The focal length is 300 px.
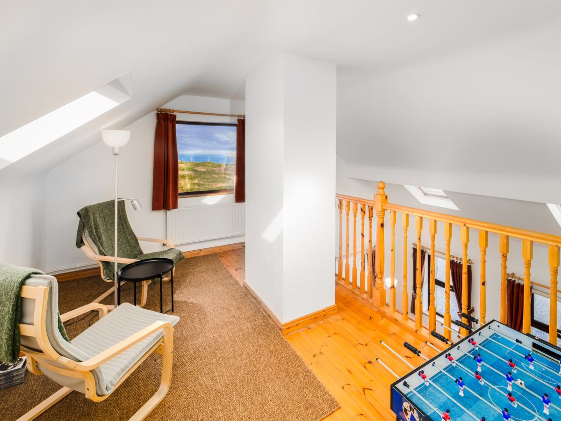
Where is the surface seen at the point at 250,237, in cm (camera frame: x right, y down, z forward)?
(-30, 28, 313)

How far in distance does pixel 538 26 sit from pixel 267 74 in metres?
1.86

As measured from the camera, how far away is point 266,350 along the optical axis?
7.59 feet

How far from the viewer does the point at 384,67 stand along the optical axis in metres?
2.60

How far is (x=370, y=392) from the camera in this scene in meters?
1.89

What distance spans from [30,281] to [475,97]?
10.5 feet

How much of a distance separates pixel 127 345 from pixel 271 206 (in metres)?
1.49

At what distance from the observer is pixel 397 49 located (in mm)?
2230

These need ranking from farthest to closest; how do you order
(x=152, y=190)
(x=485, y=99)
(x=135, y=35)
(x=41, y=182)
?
1. (x=152, y=190)
2. (x=41, y=182)
3. (x=485, y=99)
4. (x=135, y=35)

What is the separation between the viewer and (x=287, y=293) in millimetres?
2569

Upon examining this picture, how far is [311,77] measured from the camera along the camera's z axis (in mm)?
2460

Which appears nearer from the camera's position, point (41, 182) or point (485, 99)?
point (485, 99)

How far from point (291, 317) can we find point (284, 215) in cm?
89

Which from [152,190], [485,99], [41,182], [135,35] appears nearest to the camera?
[135,35]

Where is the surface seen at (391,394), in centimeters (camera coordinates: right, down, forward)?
(41, 68, 110)

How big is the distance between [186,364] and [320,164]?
1841 mm

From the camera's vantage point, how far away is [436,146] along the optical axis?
3291 mm

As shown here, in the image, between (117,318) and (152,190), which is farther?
(152,190)

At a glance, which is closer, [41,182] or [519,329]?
[41,182]

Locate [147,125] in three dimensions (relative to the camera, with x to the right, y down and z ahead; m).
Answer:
(-1.73, -1.11, 4.00)

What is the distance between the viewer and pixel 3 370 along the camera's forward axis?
1975mm

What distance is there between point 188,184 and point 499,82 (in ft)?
12.1

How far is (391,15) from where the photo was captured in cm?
174
